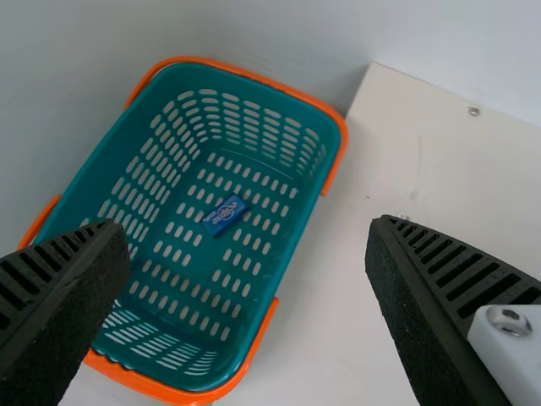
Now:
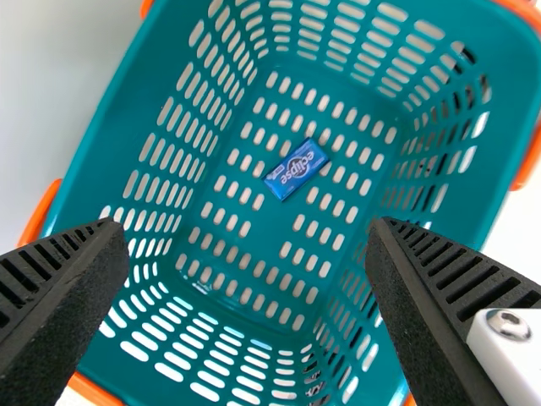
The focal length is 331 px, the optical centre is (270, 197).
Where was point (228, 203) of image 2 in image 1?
[175, 241]
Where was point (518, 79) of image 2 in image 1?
[330, 144]
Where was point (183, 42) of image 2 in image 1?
[146, 125]
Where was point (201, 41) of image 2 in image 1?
[158, 126]
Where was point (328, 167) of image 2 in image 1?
[248, 214]
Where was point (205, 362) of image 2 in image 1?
[143, 343]
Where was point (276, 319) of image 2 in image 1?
[208, 331]
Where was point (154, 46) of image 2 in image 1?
[129, 124]
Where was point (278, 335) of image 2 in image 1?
[208, 344]
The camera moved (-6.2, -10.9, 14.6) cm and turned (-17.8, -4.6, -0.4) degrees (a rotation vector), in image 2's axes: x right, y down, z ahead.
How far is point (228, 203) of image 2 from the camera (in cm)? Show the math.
Same point in image 1: (175, 241)
Lens distortion: small
With the camera's turn undone = (175, 241) rotated by (17.8, 4.6, 0.4) degrees = (203, 137)
Shift in y = 137 - 203 = -66 px
Pixels from centre = 137 - 197 = -60 px
Depth = (focal length × move down - pixels from centre × move ahead) / shift = (331 × (-10.9) - (-60) × 14.6) / (-66) = (-3607.9 - (-876)) / (-66) = -2731.9 / (-66) = 41.4 cm
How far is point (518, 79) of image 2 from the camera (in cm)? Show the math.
Same point in image 1: (330, 144)
Lens distortion: small
With the camera's turn undone = (330, 144) rotated by (17.8, 4.6, 0.4) degrees = (367, 27)
Shift in x = 367 - 518 = -151 px
Pixels from centre = 367 - 270 = 97 px
Depth = (focal length × move right - pixels from centre × move ahead) / shift = (331 × (-6.2) - 97 × 14.6) / (-151) = (-2052.2 - 1416.2) / (-151) = -3468.4 / (-151) = 23.0 cm
